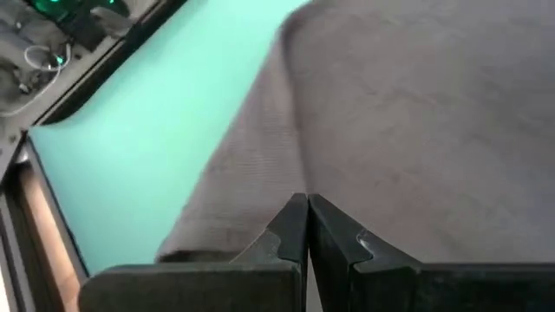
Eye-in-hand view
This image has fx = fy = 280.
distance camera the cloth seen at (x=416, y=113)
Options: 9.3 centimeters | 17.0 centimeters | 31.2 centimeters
17.0 centimeters
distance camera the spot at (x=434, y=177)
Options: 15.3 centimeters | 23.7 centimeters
15.3 centimeters
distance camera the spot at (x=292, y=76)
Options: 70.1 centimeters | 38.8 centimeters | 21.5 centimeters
21.5 centimeters
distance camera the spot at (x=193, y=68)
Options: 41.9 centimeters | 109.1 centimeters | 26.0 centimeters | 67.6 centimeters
26.0 centimeters
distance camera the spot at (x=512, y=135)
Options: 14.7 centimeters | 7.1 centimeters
14.7 centimeters
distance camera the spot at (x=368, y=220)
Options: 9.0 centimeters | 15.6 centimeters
15.6 centimeters
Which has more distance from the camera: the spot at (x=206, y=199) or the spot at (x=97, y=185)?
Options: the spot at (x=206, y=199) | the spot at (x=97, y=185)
the spot at (x=97, y=185)
